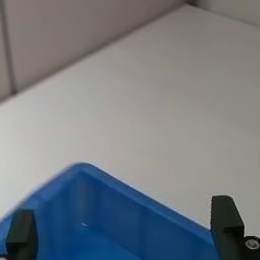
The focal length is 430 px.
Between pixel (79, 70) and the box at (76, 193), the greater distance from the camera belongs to pixel (79, 70).
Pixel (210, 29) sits 752 mm from the camera.
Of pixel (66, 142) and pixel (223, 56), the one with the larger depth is pixel (223, 56).
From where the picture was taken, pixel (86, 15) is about 632 mm away.
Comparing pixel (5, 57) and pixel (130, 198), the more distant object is pixel (5, 57).
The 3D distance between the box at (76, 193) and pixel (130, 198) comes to 54 mm.
